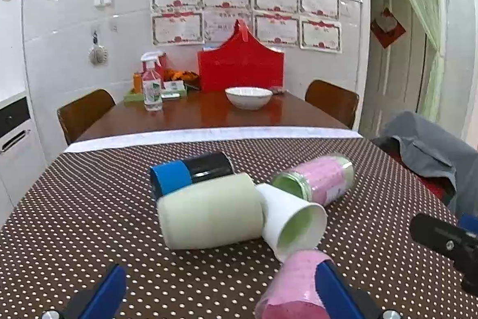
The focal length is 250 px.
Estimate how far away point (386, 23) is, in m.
1.525
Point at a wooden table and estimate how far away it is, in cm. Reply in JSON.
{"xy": [213, 114], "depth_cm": 77.3}
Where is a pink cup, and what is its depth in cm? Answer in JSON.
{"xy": [293, 302], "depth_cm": 18.0}
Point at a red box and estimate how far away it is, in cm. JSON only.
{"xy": [240, 65], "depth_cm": 107.8}
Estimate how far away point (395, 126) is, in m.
0.721
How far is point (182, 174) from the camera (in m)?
0.324
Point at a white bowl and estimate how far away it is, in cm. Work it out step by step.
Pixel: (249, 97)
Opposite edges: (227, 98), (271, 98)
Size in pixels = 271 - 227 = 44 px
Real size ≈ 15.1 cm
Depth = focal length × real size / size in pixels = 250 × 15.1 / 44 = 85.8 cm
